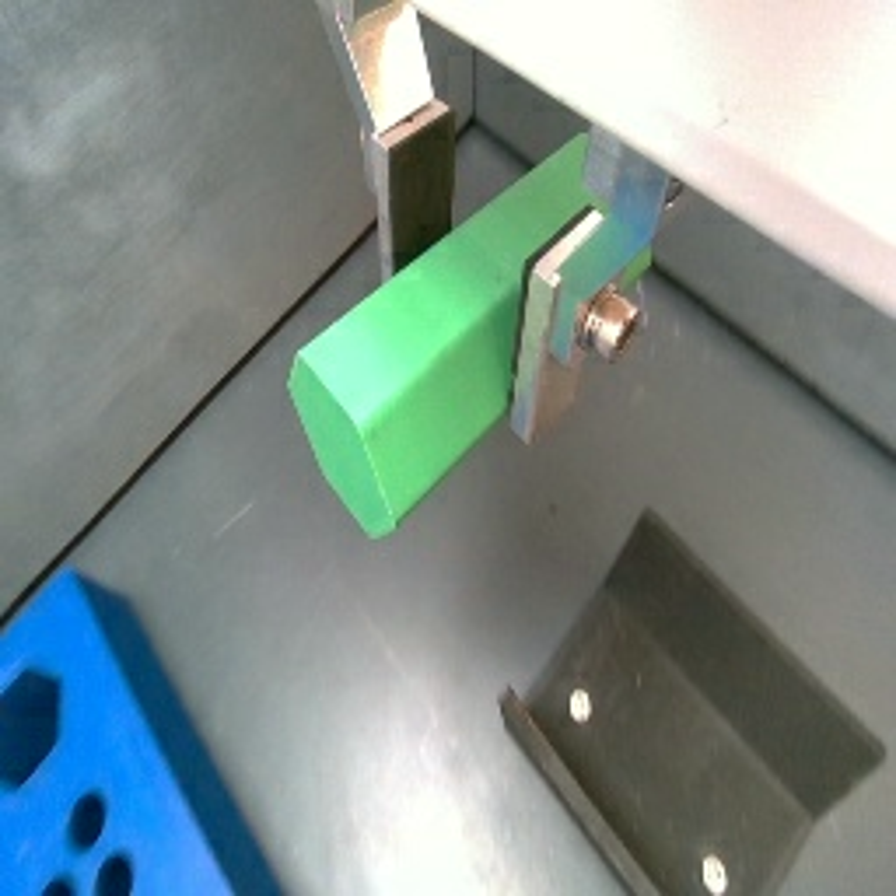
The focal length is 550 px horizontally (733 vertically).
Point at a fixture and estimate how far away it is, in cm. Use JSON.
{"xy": [684, 719], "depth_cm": 26.4}
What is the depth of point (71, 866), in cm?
24.0
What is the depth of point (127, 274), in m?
0.341
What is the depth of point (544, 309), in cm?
11.6
